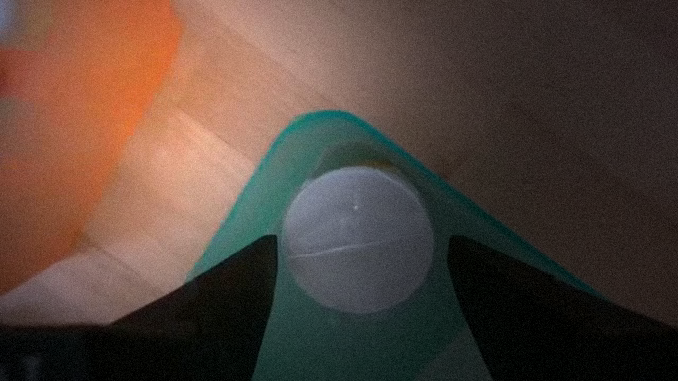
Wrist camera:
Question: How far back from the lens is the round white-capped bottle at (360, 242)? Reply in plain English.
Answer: About 10.0 cm.

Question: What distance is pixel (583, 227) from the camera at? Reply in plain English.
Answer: Approximately 15.5 cm.

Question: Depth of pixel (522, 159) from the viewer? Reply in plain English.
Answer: About 15.4 cm from the camera.

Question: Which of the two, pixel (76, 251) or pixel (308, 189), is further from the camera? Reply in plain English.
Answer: Pixel (76, 251) is further away.

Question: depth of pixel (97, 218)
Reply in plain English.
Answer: Its depth is about 19.5 cm.

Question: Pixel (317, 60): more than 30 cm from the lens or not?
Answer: No.

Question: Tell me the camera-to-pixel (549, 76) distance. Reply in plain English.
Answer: Somewhere near 14.7 cm.

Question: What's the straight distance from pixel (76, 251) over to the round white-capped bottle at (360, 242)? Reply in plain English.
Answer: Best guess: 19.2 cm.

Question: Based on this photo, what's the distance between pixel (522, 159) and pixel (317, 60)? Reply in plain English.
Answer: Looks like 10.5 cm.

